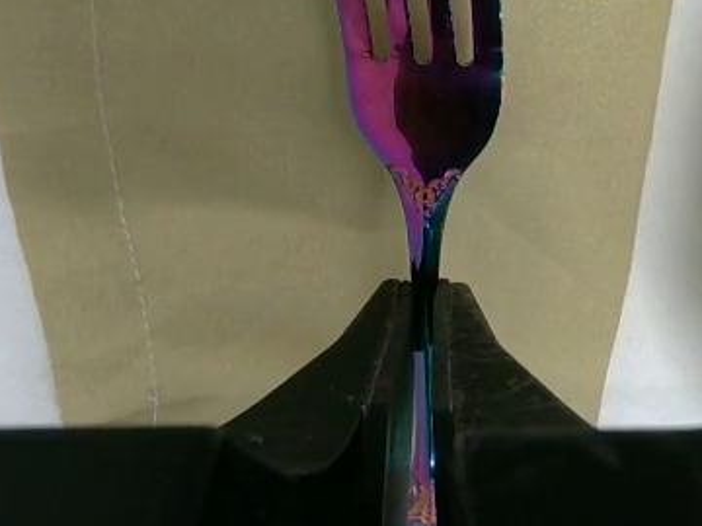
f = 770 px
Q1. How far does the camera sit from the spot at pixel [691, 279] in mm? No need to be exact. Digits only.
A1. 164

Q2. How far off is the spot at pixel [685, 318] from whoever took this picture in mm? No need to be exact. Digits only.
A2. 171

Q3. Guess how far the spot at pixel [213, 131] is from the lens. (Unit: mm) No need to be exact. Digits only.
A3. 151

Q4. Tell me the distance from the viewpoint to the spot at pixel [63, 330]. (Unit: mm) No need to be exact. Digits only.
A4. 183

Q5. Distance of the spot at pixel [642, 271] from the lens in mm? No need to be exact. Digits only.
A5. 164

